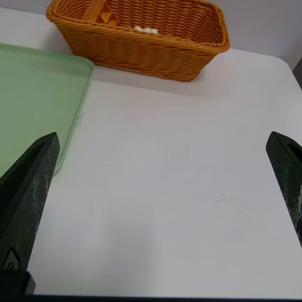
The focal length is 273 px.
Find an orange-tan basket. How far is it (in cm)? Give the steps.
Pixel: (145, 54)
Opposite edges: (65, 40), (229, 40)
Span in the image = 229 - 65 = 164 px
Physical span ≈ 26.6 cm
Distance = focal length * physical span / span in the image = 273 * 26.6 / 164 = 44.3 cm
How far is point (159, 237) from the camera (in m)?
0.293
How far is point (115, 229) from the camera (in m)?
0.291
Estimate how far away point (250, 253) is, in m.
0.294
